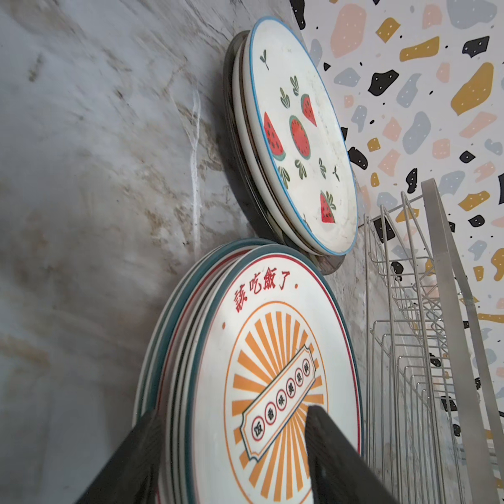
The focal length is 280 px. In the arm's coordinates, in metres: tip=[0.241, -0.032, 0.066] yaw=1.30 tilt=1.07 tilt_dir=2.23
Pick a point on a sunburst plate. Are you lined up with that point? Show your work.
Sunburst plate: at (271, 375)
Where the gripper would land if it went straight down: (187, 420)
Offset right in the image ≈ 0.076 m
Offset up in the image ≈ 0.013 m
Image right, in the arm's axes = (cos(yaw), sin(yaw)) = (cos(1.30), sin(1.30)) = (0.267, 0.964)
Image up, in the arm's axes = (-sin(yaw), cos(yaw)) = (-0.964, 0.267)
Move = offset right · image right + offset up · image up = 0.076 · (0.267, 0.964) + 0.013 · (-0.964, 0.267) = (0.008, 0.077) m
New position = tip + move = (0.241, -0.032) + (0.008, 0.077) = (0.249, 0.045) m
Length of the move = √(0.008² + 0.077²) = 0.077 m
Lined up (within 0.02 m)? 0.077 ≥ 0.02, so no
